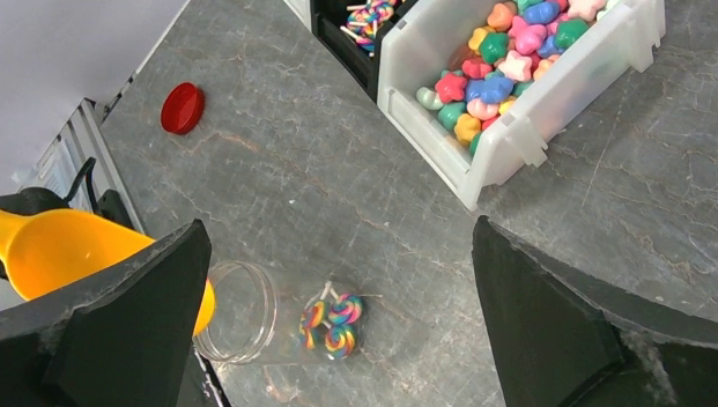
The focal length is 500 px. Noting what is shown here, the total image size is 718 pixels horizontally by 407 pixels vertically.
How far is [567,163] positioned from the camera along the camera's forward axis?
33.9cm

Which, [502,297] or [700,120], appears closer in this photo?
[502,297]

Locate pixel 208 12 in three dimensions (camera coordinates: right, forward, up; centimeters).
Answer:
(-19.4, 62.4, 24.7)

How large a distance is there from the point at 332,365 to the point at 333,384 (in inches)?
0.53

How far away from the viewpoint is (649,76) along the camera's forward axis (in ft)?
1.065

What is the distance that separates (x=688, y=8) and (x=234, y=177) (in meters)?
0.407

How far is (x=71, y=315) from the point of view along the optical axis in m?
0.078

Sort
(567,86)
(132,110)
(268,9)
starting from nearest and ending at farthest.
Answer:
(567,86)
(268,9)
(132,110)

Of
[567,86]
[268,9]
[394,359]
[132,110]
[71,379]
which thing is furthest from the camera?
[132,110]

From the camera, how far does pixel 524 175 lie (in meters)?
0.354

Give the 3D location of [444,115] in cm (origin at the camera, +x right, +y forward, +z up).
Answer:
(6.5, 37.9, 6.8)

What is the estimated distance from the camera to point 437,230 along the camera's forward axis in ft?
1.240

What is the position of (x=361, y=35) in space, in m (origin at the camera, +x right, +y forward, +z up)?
(0.002, 0.439, 0.150)

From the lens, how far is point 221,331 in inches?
12.44

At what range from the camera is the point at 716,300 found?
27.9cm

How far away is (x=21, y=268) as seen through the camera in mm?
267

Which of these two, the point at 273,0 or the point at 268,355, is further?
the point at 273,0

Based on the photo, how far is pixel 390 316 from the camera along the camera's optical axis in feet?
1.252

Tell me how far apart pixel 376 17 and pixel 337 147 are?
118 millimetres

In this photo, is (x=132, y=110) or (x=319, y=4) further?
(x=132, y=110)

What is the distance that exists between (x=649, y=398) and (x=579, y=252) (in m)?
0.276

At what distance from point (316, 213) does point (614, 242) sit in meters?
0.236

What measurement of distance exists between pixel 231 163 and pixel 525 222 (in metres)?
0.310
